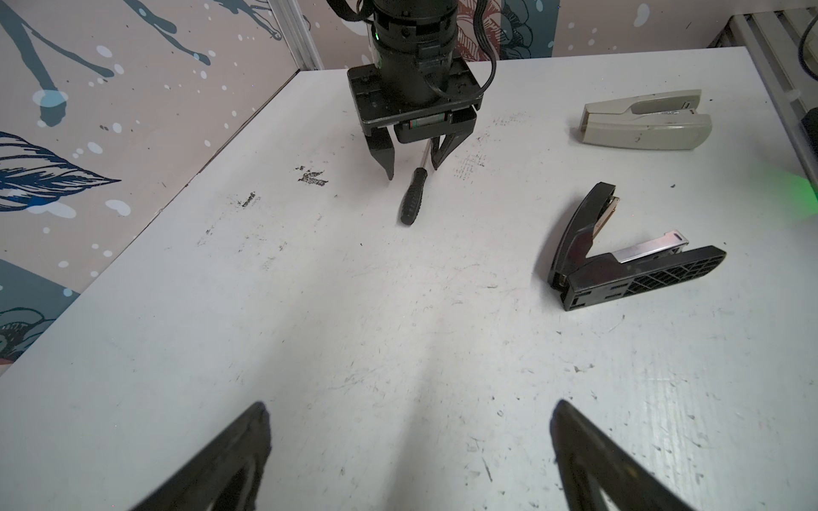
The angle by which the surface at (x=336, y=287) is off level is 0°.
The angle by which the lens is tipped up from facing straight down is 37°.
